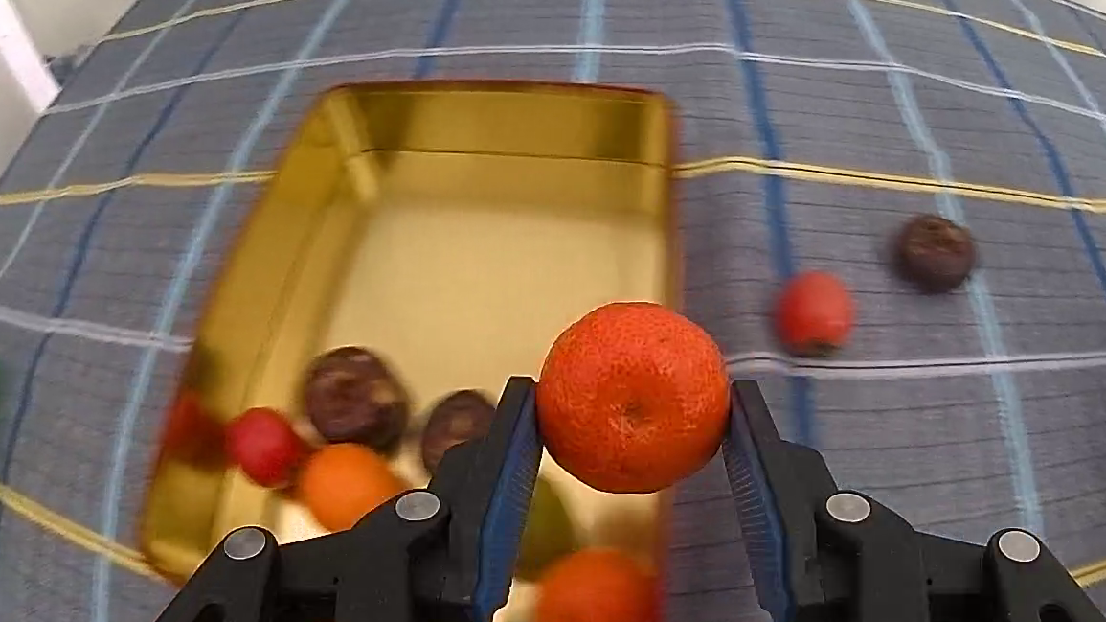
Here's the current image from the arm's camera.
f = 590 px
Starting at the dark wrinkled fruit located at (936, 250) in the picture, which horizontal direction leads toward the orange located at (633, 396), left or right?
left
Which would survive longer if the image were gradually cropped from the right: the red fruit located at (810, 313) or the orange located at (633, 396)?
the orange
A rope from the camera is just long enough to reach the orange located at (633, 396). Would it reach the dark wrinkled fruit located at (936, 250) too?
no
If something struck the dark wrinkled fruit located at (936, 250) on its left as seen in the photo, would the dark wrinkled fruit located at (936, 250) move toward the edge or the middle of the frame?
the edge
